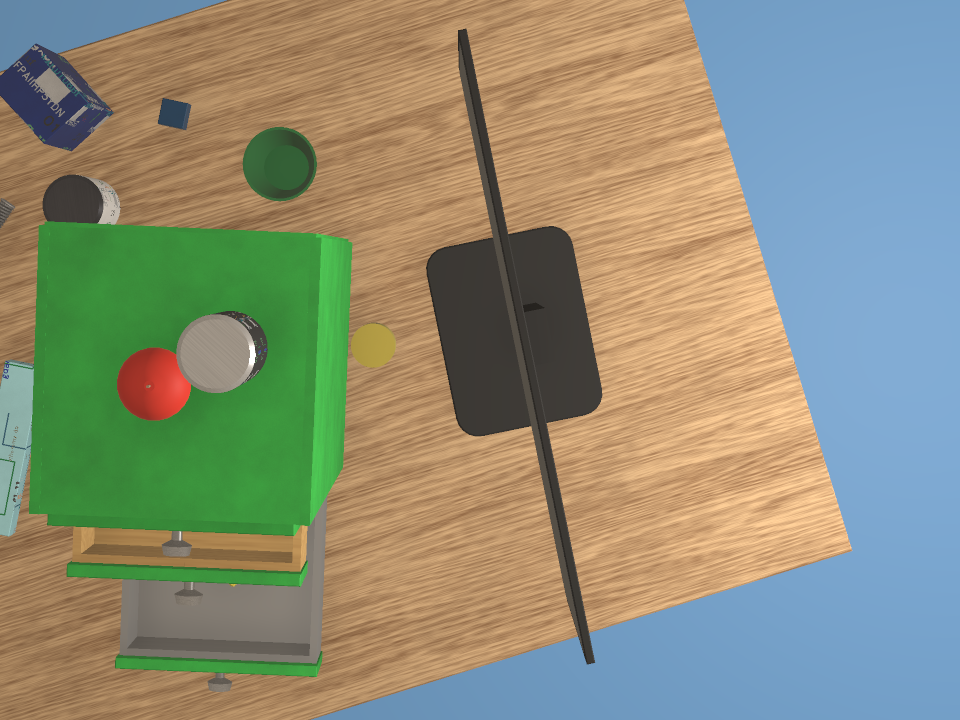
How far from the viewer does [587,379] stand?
2.421 m

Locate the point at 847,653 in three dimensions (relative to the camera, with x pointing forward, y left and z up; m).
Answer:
(3.269, -0.566, -0.452)

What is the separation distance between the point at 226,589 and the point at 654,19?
81.2 centimetres

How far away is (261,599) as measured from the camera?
242.7 cm

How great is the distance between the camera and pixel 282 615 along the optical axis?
2.428m

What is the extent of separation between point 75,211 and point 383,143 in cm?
36.0

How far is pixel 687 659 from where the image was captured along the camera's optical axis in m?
3.267

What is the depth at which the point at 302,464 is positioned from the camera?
189.5 centimetres

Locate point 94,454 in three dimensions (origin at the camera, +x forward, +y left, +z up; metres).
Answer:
(1.894, 0.344, -0.084)

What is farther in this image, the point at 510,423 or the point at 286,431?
the point at 510,423

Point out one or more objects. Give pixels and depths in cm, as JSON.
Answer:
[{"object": "cylinder", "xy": [373, 345], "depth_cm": 238.9}, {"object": "can", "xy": [81, 201], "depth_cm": 229.5}]

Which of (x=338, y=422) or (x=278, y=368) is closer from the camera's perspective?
(x=278, y=368)

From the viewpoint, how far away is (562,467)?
95.89 inches

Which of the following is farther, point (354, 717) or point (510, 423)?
point (354, 717)

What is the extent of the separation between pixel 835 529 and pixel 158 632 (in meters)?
0.786

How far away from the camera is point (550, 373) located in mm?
2420

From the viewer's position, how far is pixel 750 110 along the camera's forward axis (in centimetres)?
322.8

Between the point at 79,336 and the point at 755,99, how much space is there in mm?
1592
